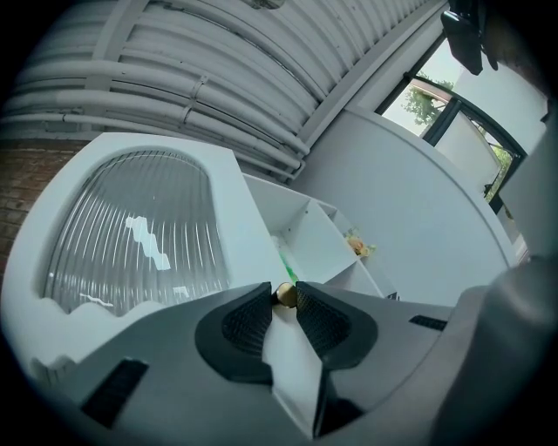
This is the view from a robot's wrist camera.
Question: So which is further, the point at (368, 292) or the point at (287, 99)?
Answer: The point at (287, 99) is the farther one.

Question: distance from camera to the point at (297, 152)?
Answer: About 111.1cm from the camera.

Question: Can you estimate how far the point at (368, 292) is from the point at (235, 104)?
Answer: Close to 111.1cm.

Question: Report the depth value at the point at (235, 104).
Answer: Around 60.9cm.

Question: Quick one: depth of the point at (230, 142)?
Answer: Estimated at 81.7cm.

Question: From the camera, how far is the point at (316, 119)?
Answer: I'd say 116.1cm.

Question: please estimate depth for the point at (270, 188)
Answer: 42.5cm, roughly.

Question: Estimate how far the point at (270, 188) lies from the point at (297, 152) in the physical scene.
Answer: My estimate is 87.7cm.

